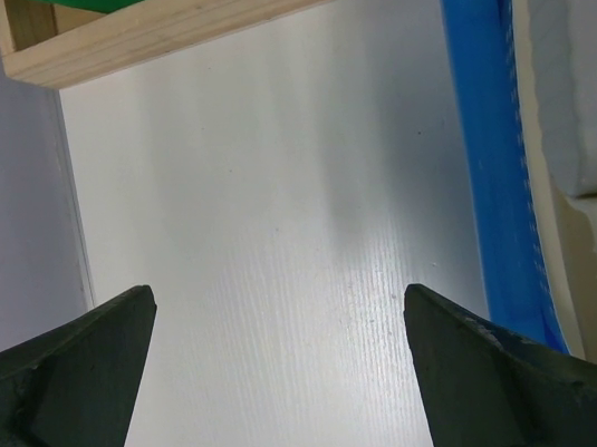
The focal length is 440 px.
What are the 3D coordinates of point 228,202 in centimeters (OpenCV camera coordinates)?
(-5.4, -1.6, 33.5)

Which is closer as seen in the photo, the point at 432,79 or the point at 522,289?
the point at 522,289

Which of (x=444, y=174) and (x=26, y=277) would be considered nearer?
(x=444, y=174)

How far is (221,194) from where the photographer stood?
1.103ft

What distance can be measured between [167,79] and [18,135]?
16.9cm

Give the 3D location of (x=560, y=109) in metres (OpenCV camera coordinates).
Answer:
(0.047, -0.020, 0.080)

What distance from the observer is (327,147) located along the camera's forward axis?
307 millimetres

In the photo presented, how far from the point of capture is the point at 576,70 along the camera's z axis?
75 millimetres

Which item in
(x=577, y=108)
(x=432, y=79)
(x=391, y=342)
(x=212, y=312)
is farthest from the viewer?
(x=212, y=312)

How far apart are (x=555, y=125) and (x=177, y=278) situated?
1.040ft

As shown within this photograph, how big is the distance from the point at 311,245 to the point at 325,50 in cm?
13.6

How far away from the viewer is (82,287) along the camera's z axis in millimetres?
423

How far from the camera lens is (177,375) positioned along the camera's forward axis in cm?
36.5

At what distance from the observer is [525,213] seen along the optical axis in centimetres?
16.1

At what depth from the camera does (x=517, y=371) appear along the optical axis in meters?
0.079

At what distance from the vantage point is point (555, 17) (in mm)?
79

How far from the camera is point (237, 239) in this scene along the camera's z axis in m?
0.336

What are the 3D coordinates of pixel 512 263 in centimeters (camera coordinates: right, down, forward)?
(8.0, 1.5, 16.5)

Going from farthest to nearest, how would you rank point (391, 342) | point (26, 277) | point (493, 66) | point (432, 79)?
point (26, 277), point (391, 342), point (432, 79), point (493, 66)

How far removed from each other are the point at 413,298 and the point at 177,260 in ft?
0.834

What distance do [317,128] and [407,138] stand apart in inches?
2.45

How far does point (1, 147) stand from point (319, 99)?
28.9 cm

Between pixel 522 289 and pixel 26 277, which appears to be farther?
pixel 26 277
